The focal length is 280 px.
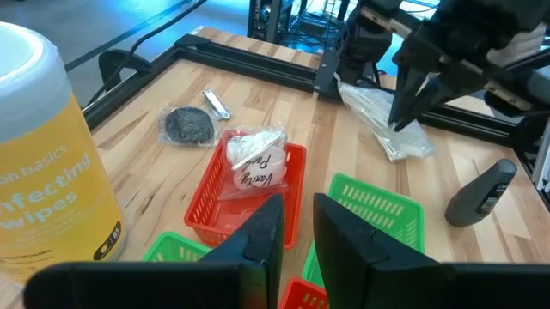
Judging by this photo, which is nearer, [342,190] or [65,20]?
[342,190]

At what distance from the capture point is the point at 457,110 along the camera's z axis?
593 mm

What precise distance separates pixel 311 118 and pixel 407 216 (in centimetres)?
25.4

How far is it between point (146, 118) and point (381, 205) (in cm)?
38.6

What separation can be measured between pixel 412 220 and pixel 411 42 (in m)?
0.21

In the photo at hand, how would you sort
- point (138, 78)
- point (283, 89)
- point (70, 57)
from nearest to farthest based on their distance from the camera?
point (138, 78)
point (283, 89)
point (70, 57)

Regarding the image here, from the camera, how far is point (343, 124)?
52.9 centimetres

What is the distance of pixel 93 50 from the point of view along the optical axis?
7.304 ft

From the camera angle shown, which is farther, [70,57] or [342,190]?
[70,57]

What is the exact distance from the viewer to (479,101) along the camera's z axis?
26.24 inches

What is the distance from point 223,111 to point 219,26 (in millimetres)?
2756

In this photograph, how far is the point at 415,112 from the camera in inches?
9.77

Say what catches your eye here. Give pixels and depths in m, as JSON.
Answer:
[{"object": "white packet", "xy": [255, 164], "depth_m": 0.351}]

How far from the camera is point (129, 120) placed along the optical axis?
17.62 inches

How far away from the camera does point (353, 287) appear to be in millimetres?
66

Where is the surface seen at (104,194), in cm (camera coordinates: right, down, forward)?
(-15.1, 3.3, 24.2)

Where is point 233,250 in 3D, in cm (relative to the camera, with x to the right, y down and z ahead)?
(-1.0, 2.1, 6.2)

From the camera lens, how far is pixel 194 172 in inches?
15.49
